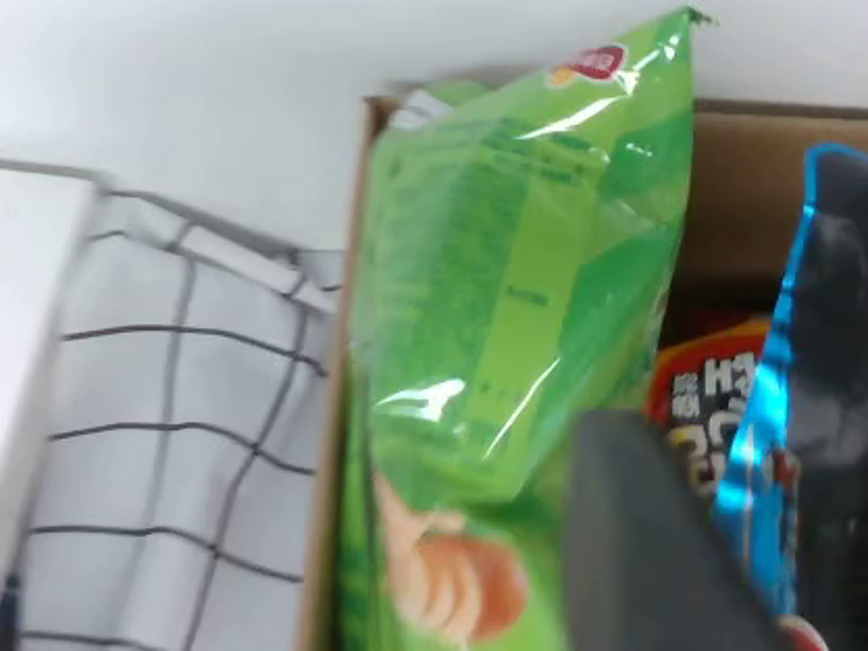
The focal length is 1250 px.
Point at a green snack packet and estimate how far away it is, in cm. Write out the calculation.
Location: (527, 200)
Edge pixels: (353, 321), (654, 348)
Size in the image = √((654 − 353)² + (348 − 321)²) = 302 px
Physical size ≈ 7.1 cm
Depth = focal length × physical size ÷ size in the image = 1250 × 7.1 ÷ 302 = 29.4 cm
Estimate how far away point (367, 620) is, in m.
0.295
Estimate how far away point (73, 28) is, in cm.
41.5
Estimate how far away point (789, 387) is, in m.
0.273
